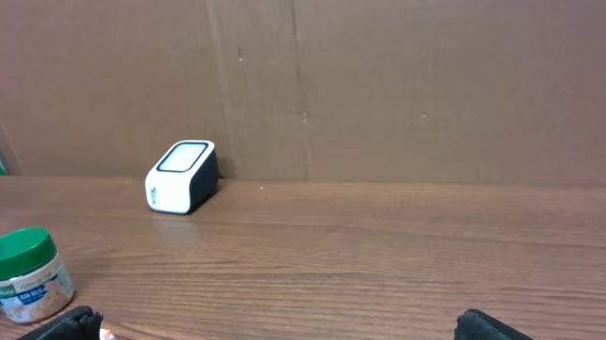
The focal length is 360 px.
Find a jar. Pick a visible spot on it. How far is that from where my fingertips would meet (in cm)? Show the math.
Where the fingertips would meet: at (285, 326), depth ≈ 9.5 cm
Jar: at (20, 262), depth ≈ 35.1 cm
Forward = object depth - fingertip depth = 35.1 - 9.5 = 25.6 cm
Right of the fingertips ≈ -26.5 cm
Down from the fingertips ≈ 3.2 cm
Total distance = √(forward² + right² + down²) = √(25.6² + (-26.5)² + 3.2²) = 37.0 cm
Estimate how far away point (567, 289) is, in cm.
34.5
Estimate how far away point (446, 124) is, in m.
0.546
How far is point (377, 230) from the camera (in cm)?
47.6
